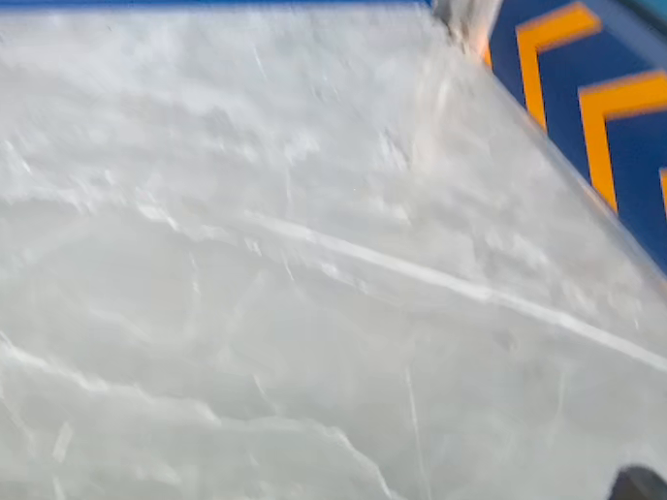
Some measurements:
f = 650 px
<question>Between point column 112, row 65 and point column 311, row 362, which is nearer the lens?</question>
<answer>Point column 311, row 362.</answer>
<question>Depth difference? point column 365, row 185 vs. point column 84, row 319.</question>
<answer>87 millimeters.</answer>
<question>Estimate the distance from the camera to point column 85, row 245.</question>
<answer>296 millimeters.</answer>
<question>Depth estimate for point column 206, row 291, please.</question>
<answer>293 millimeters.</answer>
<question>What's the distance to point column 258, row 477 from the camera position?</question>
<answer>245 millimeters.</answer>
